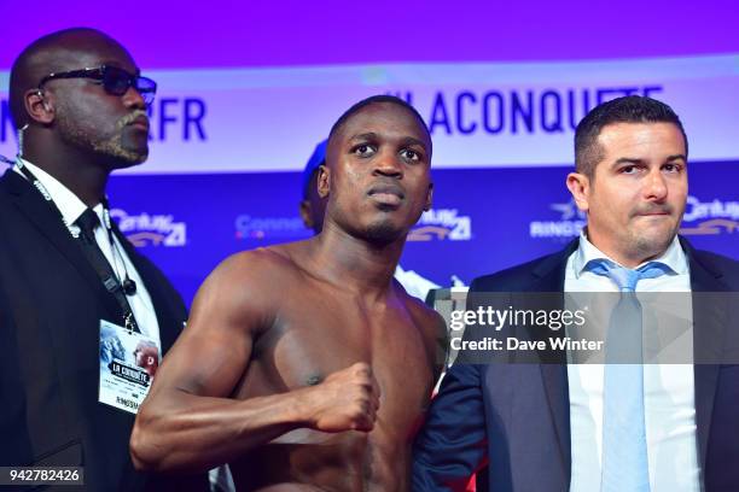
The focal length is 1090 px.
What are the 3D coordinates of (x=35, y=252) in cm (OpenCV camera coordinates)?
(-87, 2, 285)

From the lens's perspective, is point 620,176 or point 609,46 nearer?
point 620,176

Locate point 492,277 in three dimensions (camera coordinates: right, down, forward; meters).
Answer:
(0.32, 0.08, 2.82)

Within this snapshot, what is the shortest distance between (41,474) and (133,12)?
202cm

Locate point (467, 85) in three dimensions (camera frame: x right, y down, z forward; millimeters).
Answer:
(359, -588, 3986)

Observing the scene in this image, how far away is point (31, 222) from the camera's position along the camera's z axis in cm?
291

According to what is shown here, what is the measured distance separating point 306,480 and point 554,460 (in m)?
0.58

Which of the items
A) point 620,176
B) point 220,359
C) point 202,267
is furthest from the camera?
point 202,267

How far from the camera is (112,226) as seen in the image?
3281 mm

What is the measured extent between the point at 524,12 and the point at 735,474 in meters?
2.09

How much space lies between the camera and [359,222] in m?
2.57

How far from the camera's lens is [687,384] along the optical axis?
254cm

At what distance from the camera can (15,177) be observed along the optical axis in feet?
9.92

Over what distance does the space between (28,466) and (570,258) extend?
145cm

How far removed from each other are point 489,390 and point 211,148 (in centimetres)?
177

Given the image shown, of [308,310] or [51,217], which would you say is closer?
[308,310]

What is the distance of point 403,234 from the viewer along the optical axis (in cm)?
263

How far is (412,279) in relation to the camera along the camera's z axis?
12.8ft

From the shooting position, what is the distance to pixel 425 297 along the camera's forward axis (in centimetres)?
382

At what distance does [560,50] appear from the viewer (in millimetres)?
3984

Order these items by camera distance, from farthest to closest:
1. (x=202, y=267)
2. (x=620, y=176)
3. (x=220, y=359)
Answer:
(x=202, y=267)
(x=620, y=176)
(x=220, y=359)

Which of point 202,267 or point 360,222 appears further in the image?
point 202,267

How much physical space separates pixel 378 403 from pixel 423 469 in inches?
14.6
